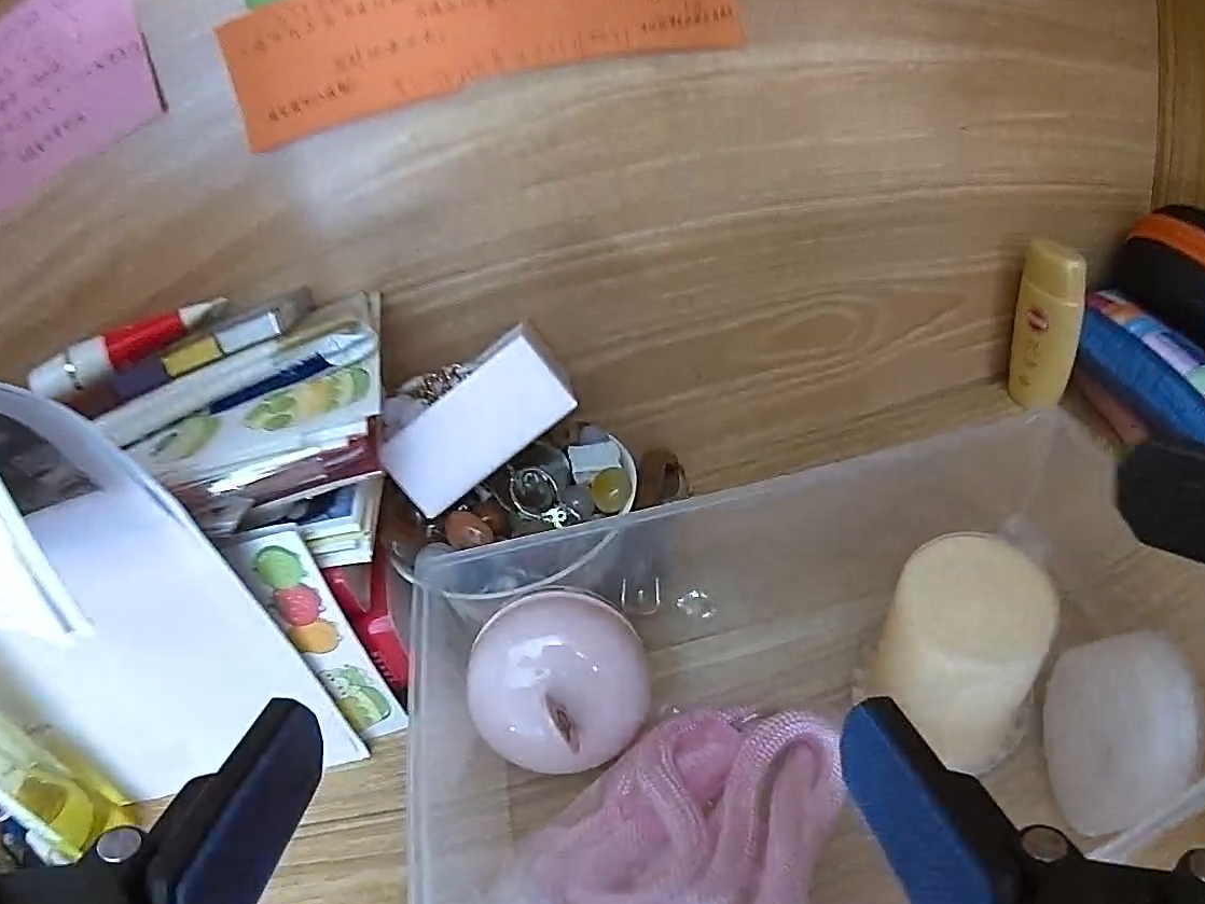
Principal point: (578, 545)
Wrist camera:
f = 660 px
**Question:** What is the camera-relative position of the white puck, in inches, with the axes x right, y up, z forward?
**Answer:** (6.1, -2.4, 5.4)

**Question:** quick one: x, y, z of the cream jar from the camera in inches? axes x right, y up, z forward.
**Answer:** (4.3, -1.4, 6.5)

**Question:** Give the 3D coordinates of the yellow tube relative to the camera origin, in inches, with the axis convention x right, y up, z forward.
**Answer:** (10.3, 4.4, 11.7)

